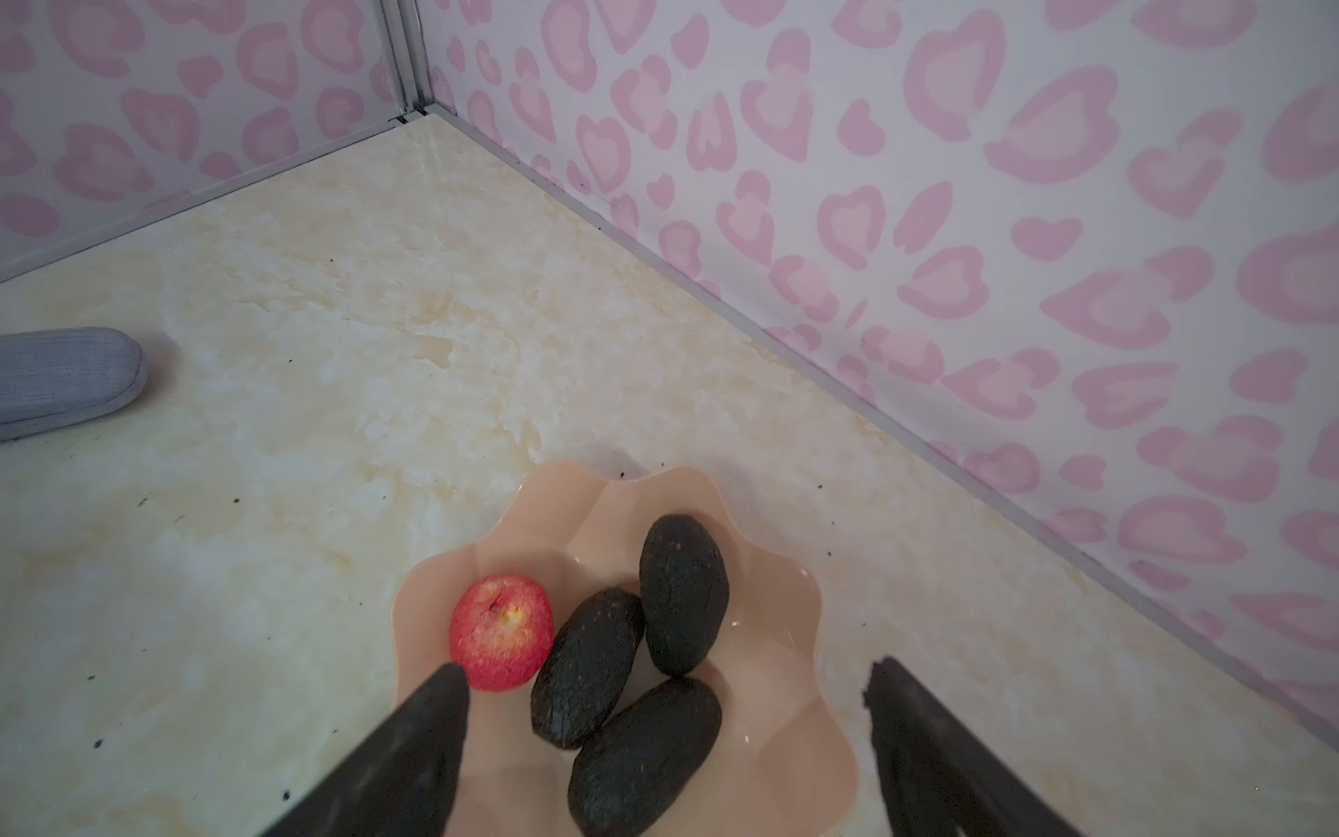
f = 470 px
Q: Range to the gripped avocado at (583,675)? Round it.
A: About 26 cm
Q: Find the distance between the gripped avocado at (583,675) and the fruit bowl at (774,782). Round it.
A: About 12 cm
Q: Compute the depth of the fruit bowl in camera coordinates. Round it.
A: About 26 cm
